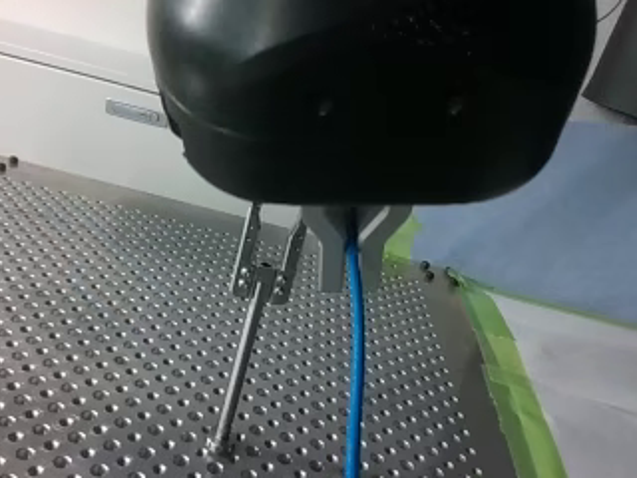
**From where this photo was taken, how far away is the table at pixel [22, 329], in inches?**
16.4 inches, roughly.

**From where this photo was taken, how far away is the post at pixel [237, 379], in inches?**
13.4 inches, roughly.

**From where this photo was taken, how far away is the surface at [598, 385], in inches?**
22.9 inches, roughly.

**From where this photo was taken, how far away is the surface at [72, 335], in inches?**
16.8 inches, roughly.

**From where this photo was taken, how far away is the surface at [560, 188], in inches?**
40.1 inches, roughly.

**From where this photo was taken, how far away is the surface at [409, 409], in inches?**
17.7 inches, roughly.

